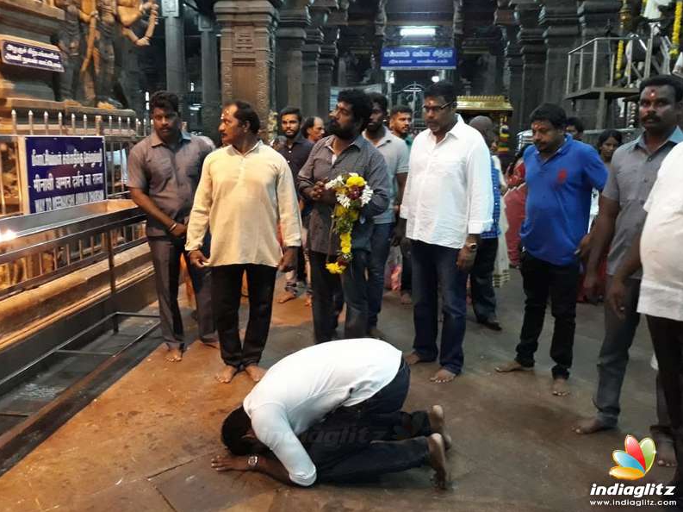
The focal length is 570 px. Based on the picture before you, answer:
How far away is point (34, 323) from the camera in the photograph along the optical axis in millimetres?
3927

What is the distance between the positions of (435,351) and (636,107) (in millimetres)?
6179

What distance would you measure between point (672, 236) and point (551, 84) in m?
9.49

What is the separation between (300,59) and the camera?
1105 centimetres

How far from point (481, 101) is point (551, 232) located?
1027 cm

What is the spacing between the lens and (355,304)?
361 centimetres

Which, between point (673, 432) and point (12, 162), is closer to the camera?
point (673, 432)

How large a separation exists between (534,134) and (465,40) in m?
22.1

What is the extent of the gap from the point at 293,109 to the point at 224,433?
11.1 feet

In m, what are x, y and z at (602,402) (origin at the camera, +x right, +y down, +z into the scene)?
(1.36, 0.76, 2.95)

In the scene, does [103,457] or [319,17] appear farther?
[319,17]

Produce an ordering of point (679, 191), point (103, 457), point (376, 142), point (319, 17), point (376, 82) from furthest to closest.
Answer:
point (376, 82), point (319, 17), point (376, 142), point (103, 457), point (679, 191)

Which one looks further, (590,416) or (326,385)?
(590,416)

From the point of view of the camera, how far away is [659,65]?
8602 mm

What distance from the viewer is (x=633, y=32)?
28.3 feet

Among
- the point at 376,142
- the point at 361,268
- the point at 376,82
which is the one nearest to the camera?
the point at 361,268

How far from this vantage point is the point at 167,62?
17.0 m

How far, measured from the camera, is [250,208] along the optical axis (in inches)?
133

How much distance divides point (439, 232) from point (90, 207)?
2421 mm

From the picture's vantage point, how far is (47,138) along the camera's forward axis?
148 inches

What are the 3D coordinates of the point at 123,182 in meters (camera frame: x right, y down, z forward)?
(-1.94, -0.66, 5.06)

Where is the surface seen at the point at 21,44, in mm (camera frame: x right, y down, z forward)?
(-2639, -1746, 4692)

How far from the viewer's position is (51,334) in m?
4.03
